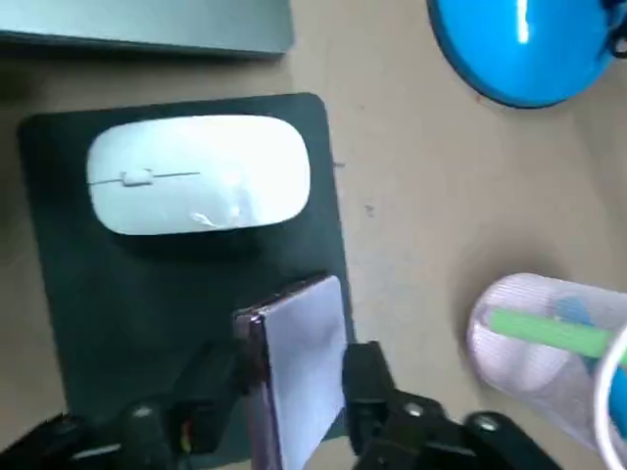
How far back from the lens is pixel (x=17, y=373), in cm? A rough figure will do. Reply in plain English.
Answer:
In this image, the depth of pixel (x=17, y=373) is roughly 20 cm.
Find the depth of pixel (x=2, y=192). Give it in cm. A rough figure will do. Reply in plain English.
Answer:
The distance from the camera to pixel (x=2, y=192) is 19 cm.
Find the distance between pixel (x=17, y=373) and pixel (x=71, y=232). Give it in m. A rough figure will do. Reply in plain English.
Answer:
Between pixel (x=17, y=373) and pixel (x=71, y=232), the distance is 0.08 m.
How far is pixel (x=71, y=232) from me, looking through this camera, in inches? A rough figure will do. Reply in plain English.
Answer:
The range from the camera to pixel (x=71, y=232) is 8 in.
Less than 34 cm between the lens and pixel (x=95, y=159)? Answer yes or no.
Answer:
yes
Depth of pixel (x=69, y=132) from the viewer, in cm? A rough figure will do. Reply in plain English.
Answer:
Measured from the camera, pixel (x=69, y=132) is 20 cm away.
